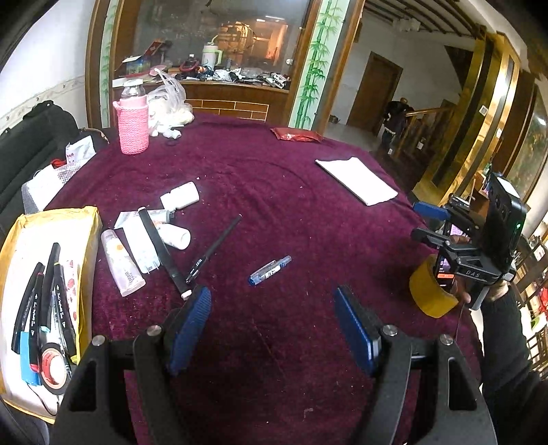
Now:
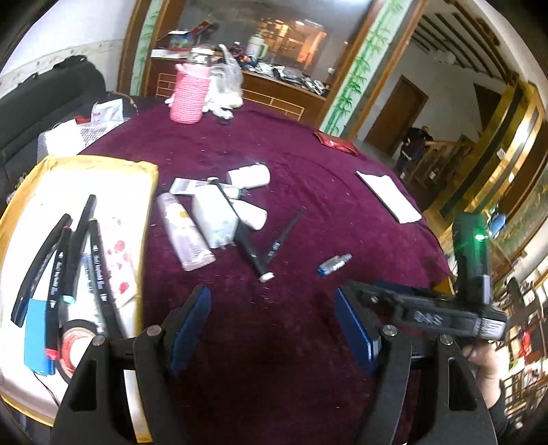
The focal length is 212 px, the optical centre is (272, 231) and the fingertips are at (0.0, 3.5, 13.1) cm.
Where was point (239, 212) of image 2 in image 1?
[163, 236]
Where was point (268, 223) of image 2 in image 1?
[197, 240]
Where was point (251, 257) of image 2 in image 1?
[172, 278]
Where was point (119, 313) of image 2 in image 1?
[75, 336]
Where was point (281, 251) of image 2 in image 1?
[208, 266]
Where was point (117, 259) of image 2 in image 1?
[70, 294]
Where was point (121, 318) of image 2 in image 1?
[76, 339]
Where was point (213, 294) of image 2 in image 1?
[143, 315]
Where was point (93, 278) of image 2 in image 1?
[58, 310]
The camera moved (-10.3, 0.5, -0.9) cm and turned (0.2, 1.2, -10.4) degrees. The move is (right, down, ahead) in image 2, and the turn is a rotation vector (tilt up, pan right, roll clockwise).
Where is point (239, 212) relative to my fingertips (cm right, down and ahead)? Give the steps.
Match in image 1: (163, 236)
Lens distortion: too large to triangulate
Depth ≈ 25.3 cm
Right of the camera = (x − centre x) × depth / focal length = (239 − 272) × 25.3 / 212 = -3.9 cm
Down from the camera = (y − centre y) × depth / focal length = (212 − 231) × 25.3 / 212 = -2.3 cm
Offset = (right, down, depth) − fingertips = (-3.9, -2.3, 25.3) − (0.0, 3.5, 13.1) = (-3.9, -5.8, 12.2) cm
If I closed now, would that point be between the fingertips? no
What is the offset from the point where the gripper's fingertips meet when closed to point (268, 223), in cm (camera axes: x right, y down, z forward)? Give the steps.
Match in image 1: (197, 240)
Lens distortion: small
Corrected for the turn = (197, 240) rotated by (-0.2, -1.2, 10.4) degrees = (192, 227)
Disparity in x = 192 − 268 = -76 px
Pixels from centre = 192 − 272 = -80 px
Depth = (focal length × move right − pixels from centre × move ahead) / disparity = (212 × (-10.3) − (-80) × (-0.9)) / (-76) = (-2183.6 − 72) / (-76) = -2255.6 / (-76) = 29.7 cm
Right of the camera = (x − centre x) × depth / focal length = (268 − 272) × 29.7 / 212 = -0.6 cm
Down from the camera = (y − centre y) × depth / focal length = (223 − 231) × 29.7 / 212 = -1.1 cm
Offset = (right, down, depth) − fingertips = (-0.6, -1.1, 29.7) − (0.0, 3.5, 13.1) = (-0.6, -4.6, 16.6) cm
If I closed now, would that point be between the fingertips? no
